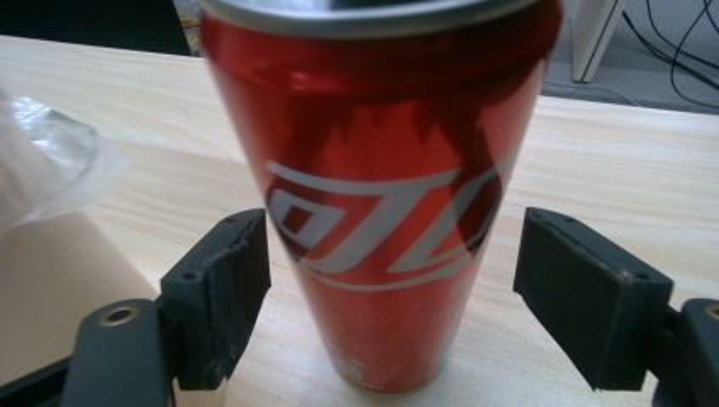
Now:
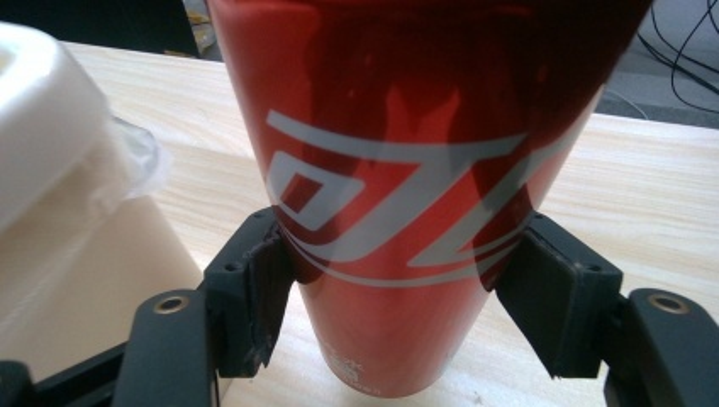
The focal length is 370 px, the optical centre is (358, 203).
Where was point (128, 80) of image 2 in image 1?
[102, 79]
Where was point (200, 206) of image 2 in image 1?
[178, 217]
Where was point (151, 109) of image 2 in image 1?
[127, 109]
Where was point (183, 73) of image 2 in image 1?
[164, 70]
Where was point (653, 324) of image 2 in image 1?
on the gripper
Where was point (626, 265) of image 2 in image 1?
[678, 279]
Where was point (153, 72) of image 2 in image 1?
[130, 69]
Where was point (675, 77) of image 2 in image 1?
[675, 73]
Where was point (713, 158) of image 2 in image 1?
out of view
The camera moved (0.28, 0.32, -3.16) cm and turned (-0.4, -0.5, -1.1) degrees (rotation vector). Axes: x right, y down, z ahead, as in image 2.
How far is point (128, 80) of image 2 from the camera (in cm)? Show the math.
Match in image 1: (102, 79)
Lens distortion: small
With the camera's turn undone = (102, 79) rotated by (0.4, 0.5, 1.1) degrees = (109, 72)
Parallax in x = 109 - 128 = -19 px
Pixels from centre = 109 - 358 = -249 px
Depth = (focal length * move right - pixels from centre * move ahead) / parallax = (370 * 0.28 - (-249) * (-3.16)) / (-19) = (103.6 - 786.84) / (-19) = -683.24 / (-19) = 36.0 cm
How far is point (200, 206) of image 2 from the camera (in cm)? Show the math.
Match in image 1: (178, 217)
Lens distortion: small
With the camera's turn undone = (178, 217) rotated by (0.4, 0.5, 1.1) degrees = (182, 211)
Parallax in x = 182 - 200 = -18 px
Pixels from centre = 182 - 358 = -176 px
Depth = (focal length * move right - pixels from centre * move ahead) / parallax = (370 * 0.28 - (-176) * (-3.16)) / (-18) = (103.6 - 556.16) / (-18) = -452.56 / (-18) = 25.1 cm
